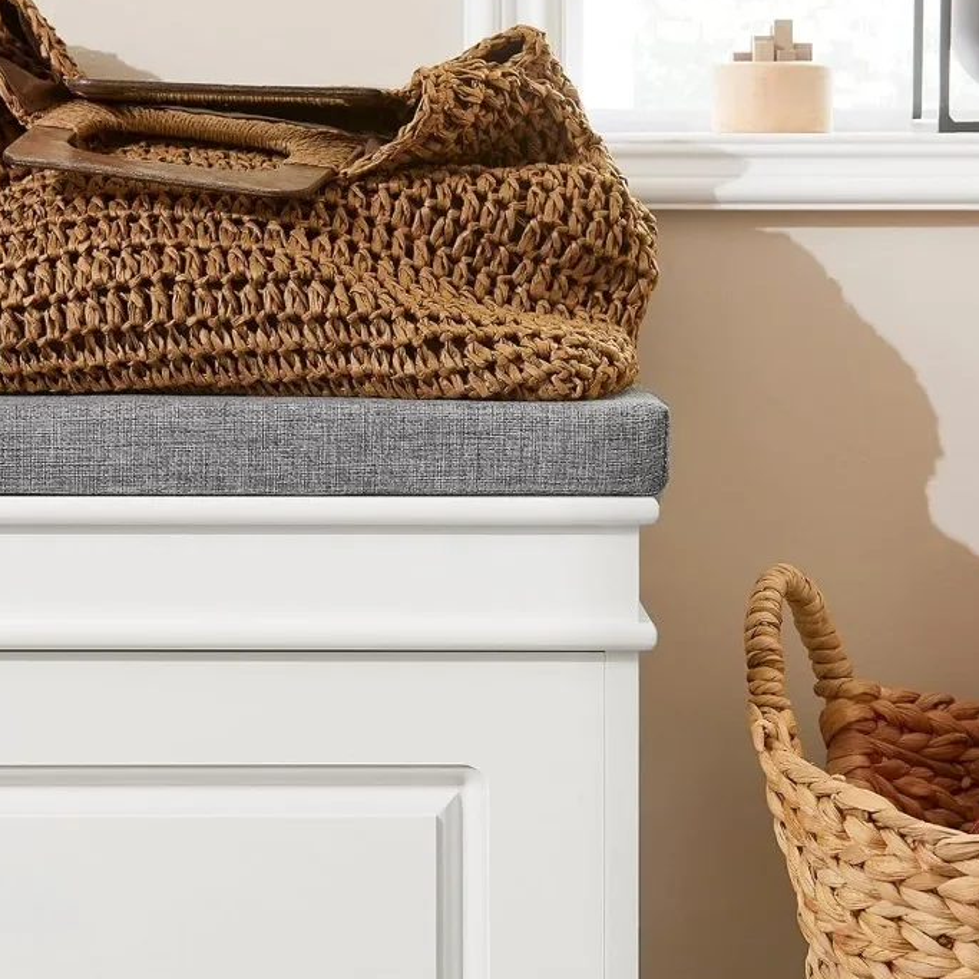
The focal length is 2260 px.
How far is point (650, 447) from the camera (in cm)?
109.5
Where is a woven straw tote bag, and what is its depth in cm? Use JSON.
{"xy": [230, 231], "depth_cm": 120.0}
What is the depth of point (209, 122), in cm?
125.0
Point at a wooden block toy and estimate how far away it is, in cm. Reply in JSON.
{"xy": [773, 86], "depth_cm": 147.6}
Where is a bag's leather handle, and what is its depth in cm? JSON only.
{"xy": [195, 128], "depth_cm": 124.9}
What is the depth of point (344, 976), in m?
1.116
